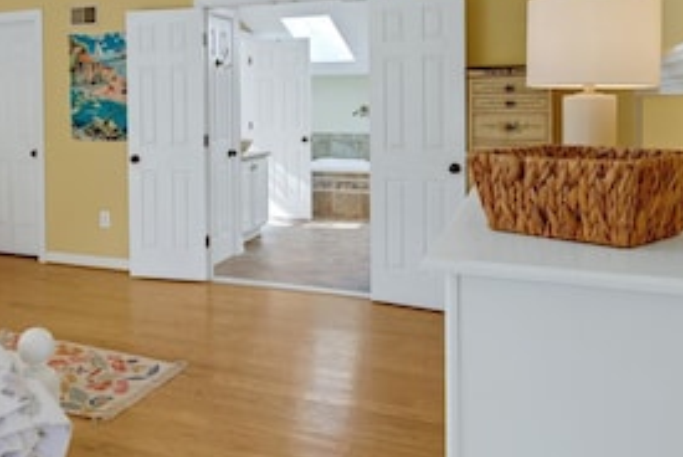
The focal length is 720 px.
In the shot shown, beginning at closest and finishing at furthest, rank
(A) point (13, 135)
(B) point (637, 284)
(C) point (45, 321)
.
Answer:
(B) point (637, 284) → (C) point (45, 321) → (A) point (13, 135)

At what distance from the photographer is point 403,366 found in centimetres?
383

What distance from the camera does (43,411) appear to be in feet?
6.10

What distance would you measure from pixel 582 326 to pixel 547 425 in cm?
13

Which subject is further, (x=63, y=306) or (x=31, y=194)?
(x=31, y=194)

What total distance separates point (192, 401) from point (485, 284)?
2487mm

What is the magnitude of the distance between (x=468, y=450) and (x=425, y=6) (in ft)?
12.6

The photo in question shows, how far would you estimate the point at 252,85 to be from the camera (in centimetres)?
774

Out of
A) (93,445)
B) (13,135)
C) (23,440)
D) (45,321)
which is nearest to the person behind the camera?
(23,440)

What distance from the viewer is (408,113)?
4651 mm

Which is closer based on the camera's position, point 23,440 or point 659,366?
point 659,366

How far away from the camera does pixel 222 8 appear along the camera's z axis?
16.6 ft

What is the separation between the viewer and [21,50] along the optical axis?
548 cm

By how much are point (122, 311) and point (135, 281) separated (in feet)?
2.45

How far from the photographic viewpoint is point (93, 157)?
5.35 meters

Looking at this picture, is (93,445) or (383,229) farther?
(383,229)

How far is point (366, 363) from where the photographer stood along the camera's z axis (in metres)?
3.83

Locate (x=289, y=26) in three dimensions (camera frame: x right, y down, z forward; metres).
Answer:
(-0.55, -2.12, 7.39)

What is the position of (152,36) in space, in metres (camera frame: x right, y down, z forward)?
(-1.36, -1.39, 4.94)

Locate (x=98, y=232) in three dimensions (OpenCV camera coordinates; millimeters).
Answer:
(-1903, 43, 5442)

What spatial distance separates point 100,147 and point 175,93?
829 mm

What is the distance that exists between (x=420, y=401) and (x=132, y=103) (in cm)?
296

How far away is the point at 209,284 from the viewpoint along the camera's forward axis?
203 inches
